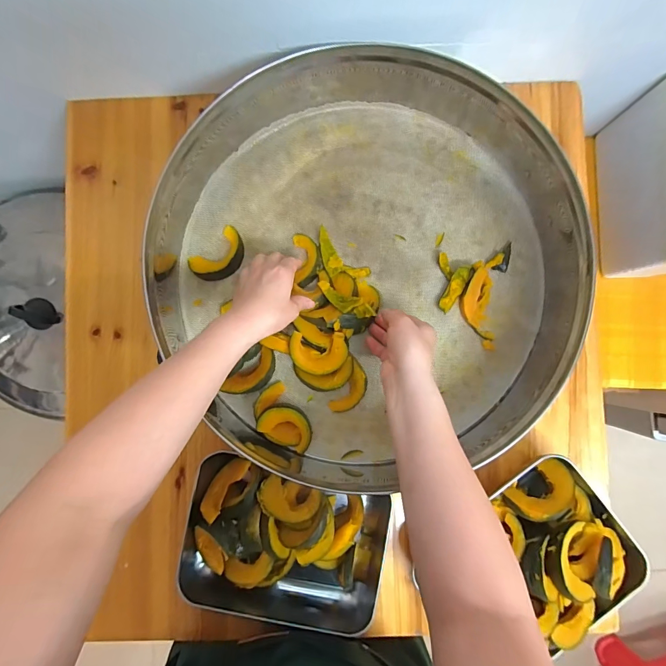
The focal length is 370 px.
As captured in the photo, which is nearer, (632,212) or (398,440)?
(398,440)

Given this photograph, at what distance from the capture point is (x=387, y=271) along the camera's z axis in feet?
1.702

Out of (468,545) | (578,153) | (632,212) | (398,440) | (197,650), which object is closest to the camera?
(468,545)

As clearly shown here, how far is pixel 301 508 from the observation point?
1.588 feet

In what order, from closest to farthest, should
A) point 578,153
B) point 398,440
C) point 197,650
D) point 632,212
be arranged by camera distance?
point 398,440, point 197,650, point 578,153, point 632,212

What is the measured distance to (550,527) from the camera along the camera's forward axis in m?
0.450

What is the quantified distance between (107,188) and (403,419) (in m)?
0.523

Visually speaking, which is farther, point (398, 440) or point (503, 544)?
point (398, 440)

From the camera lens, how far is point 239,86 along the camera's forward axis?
1.372ft

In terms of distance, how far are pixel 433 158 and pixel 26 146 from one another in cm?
99.7

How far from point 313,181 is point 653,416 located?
1016mm

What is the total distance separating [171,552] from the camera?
51.7 centimetres

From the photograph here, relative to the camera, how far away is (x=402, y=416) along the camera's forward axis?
0.366 meters

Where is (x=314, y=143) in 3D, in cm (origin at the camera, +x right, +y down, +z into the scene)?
(-2.6, -26.9, 52.2)

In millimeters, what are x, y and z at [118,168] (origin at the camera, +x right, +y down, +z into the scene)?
(-315, -242, 538)

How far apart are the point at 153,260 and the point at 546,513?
55.9 cm

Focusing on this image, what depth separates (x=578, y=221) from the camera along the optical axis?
42.0 cm

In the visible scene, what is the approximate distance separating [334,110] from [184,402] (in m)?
0.449

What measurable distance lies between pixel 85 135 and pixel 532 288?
2.242 feet

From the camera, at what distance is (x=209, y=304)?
20.29 inches

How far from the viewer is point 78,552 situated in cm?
23.5

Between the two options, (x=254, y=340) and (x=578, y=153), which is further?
(x=578, y=153)

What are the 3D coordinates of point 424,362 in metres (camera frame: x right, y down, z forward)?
(0.094, 0.031, 0.379)
